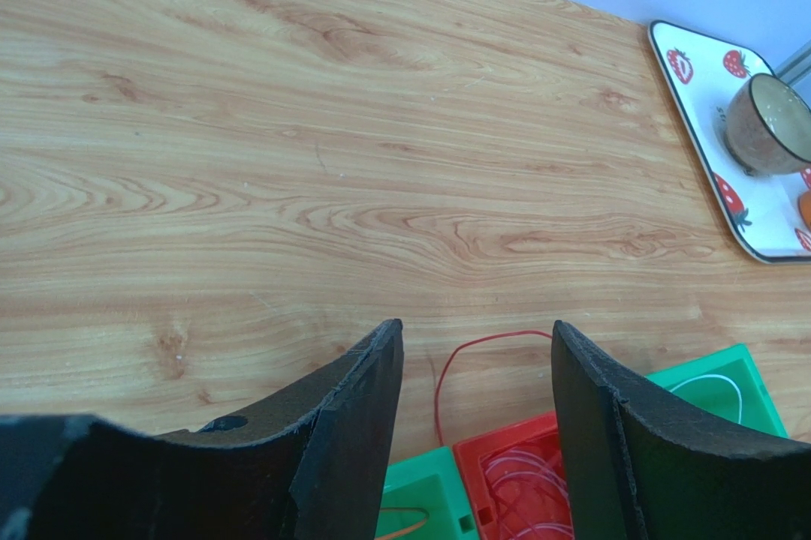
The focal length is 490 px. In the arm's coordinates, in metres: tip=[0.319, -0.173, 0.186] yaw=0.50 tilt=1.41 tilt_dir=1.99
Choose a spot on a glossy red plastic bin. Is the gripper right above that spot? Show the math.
Glossy red plastic bin: at (523, 505)
Going straight down, the gripper lands at: (353, 437)
Offset right in the image ~ 0.113 m
Offset up in the image ~ -0.032 m
Image right, in the arm's axes = (cos(yaw), sin(yaw)) = (cos(0.50), sin(0.50)) = (0.878, 0.479)
Image up, in the arm's axes = (-sin(yaw), cos(yaw)) = (-0.479, 0.878)
Move = offset right * image right + offset up * image up = 0.113 * (0.878, 0.479) + (-0.032) * (-0.479, 0.878) = (0.115, 0.026) m
Target = tip + move = (0.319, -0.173) + (0.115, 0.026) = (0.434, -0.147) m
Length of the move = sqrt(0.115**2 + 0.026**2) = 0.118 m
Lined up (within 0.02 m)? 0.118 >= 0.02, so no
